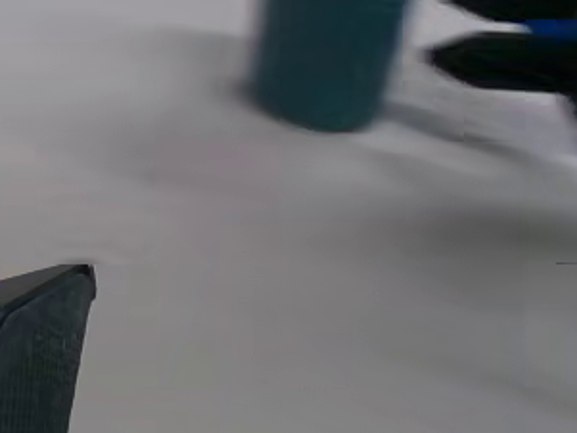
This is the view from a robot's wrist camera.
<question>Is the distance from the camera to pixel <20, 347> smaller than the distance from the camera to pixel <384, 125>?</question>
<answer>yes</answer>
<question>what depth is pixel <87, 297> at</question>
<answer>10.0 cm</answer>
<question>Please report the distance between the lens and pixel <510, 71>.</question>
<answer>39.7 cm</answer>
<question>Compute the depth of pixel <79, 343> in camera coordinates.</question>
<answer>9.7 cm</answer>
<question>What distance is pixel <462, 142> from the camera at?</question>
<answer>39.7 cm</answer>
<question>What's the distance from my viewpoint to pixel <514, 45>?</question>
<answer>39.3 cm</answer>
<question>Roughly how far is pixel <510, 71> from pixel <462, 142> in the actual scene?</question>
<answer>4.5 cm</answer>
